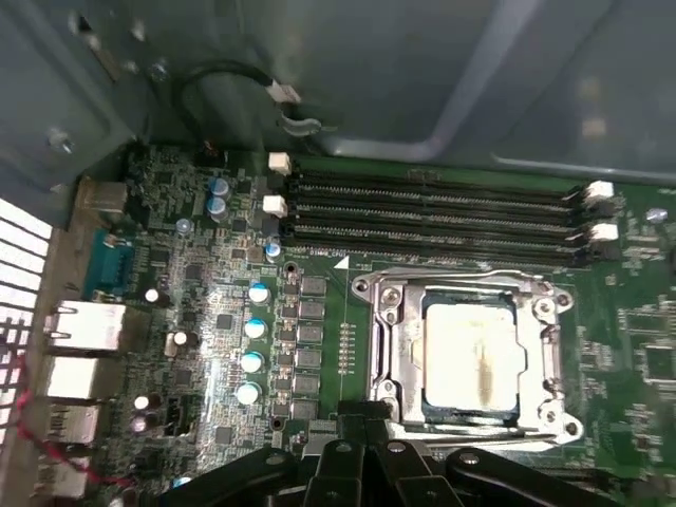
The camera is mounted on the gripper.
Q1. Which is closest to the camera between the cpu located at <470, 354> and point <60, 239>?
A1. Point <60, 239>

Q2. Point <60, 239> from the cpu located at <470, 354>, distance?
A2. Roughly 17.0 centimetres

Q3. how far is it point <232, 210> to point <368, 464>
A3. Roughly 12.9 centimetres

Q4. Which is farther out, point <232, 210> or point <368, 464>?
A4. Point <232, 210>

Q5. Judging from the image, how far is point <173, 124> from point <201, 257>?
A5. Roughly 6.0 centimetres

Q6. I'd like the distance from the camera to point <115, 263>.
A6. Roughly 17.9 centimetres

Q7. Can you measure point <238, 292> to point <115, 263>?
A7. Roughly 5.3 centimetres

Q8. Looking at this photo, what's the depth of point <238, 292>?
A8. Roughly 18.8 centimetres

